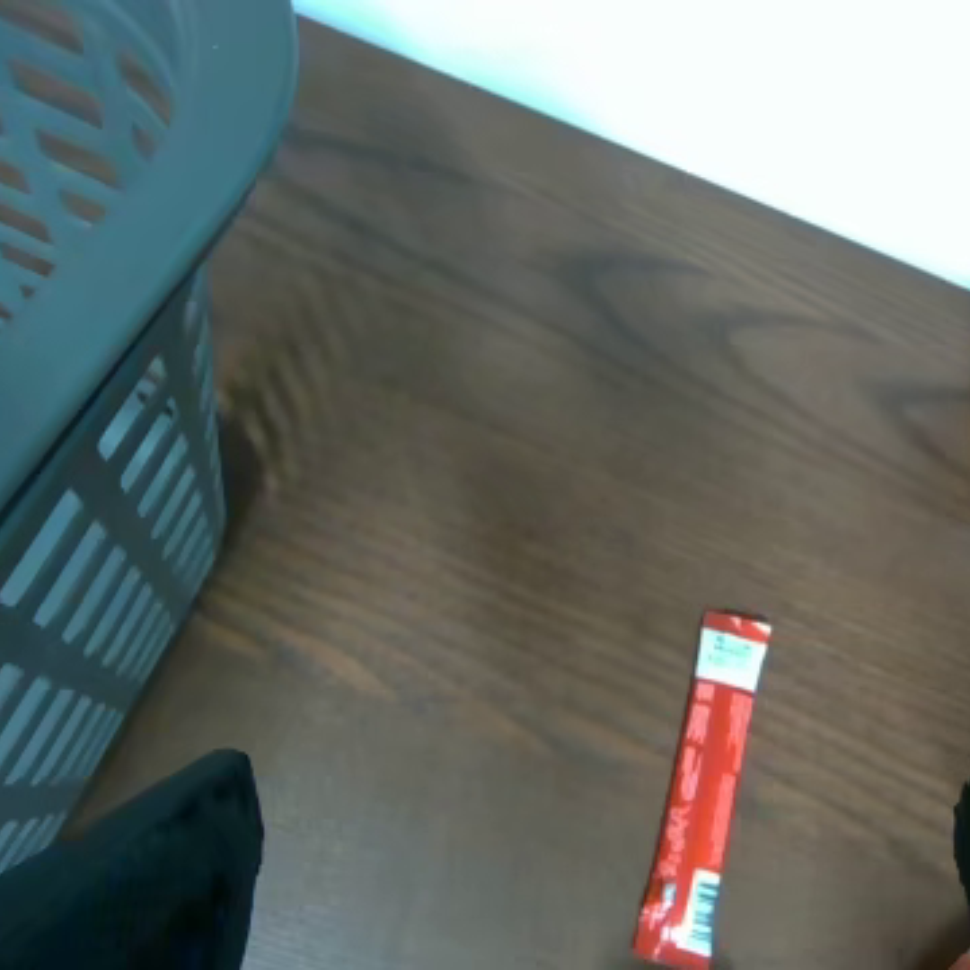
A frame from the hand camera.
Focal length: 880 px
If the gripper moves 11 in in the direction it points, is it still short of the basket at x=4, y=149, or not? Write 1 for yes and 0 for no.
0
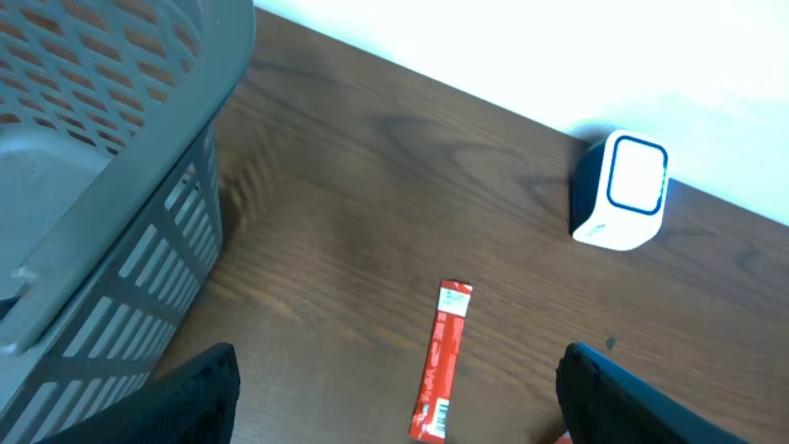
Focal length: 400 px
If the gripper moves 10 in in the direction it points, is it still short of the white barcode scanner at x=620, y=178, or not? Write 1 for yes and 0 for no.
1
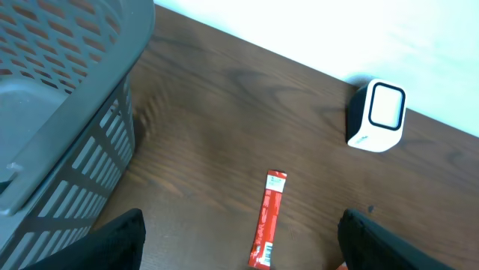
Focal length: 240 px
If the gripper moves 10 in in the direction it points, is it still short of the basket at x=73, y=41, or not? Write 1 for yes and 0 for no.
0
